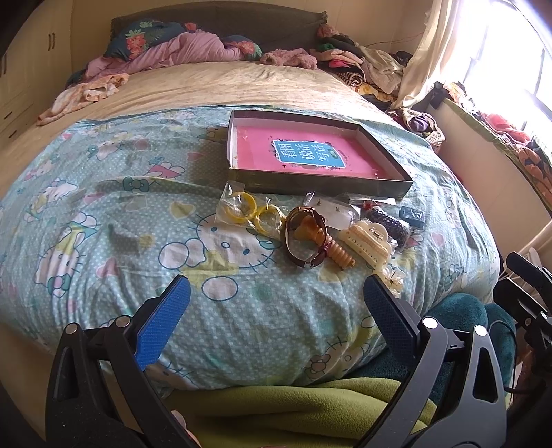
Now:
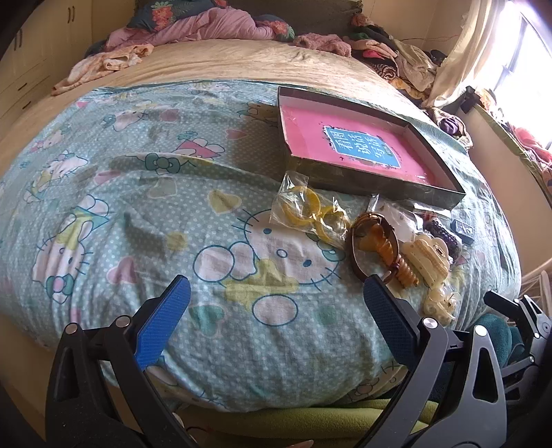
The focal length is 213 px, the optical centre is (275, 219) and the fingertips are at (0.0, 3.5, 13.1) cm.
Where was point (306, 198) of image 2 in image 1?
[243, 200]
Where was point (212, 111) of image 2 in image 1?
[176, 138]
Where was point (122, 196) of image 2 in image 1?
[106, 212]
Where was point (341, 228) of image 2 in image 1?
[276, 222]
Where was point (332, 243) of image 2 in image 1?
[268, 234]
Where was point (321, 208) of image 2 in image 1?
[256, 207]
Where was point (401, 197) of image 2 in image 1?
[340, 192]
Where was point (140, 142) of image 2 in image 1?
[119, 168]
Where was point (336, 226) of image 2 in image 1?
[271, 221]
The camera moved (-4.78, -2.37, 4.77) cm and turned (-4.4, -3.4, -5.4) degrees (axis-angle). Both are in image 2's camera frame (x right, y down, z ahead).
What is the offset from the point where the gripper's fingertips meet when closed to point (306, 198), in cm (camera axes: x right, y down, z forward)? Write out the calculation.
Same point in image 1: (243, 200)
Lens distortion: small
With the camera's turn undone = (243, 200) rotated by (4.4, 3.4, 5.4) degrees = (258, 181)
Parallax in x = 258 - 306 = -48 px
Pixels from centre = 258 - 275 = -17 px
Depth = (focal length * move right - pixels from centre * move ahead) / parallax = (213 * (-4.78) - (-17) * 4.77) / (-48) = (-1018.14 - (-81.09)) / (-48) = -937.05 / (-48) = 19.5 cm
Right of the camera = (x - centre x) * depth / focal length = (306 - 275) * 19.5 / 213 = 2.8 cm
Down from the camera = (y - centre y) * depth / focal length = (198 - 219) * 19.5 / 213 = -1.9 cm
From the fingertips = (right, down, depth) - fingertips = (2.8, -1.9, 19.5) - (0.0, 3.5, 13.1) = (2.8, -5.4, 6.4) cm
Between the fingers? no
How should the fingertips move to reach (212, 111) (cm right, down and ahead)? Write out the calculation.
Same point in image 1: (176, 138)
Lens distortion: too large to triangulate
Depth by eye: about 28.5 cm
Right of the camera: about -9.6 cm
Down from the camera: about -16.5 cm
From the fingertips = (right, down, depth) - fingertips = (-9.6, -16.5, 28.5) - (0.0, 3.5, 13.1) = (-9.6, -20.0, 15.4) cm
Between the fingers? no
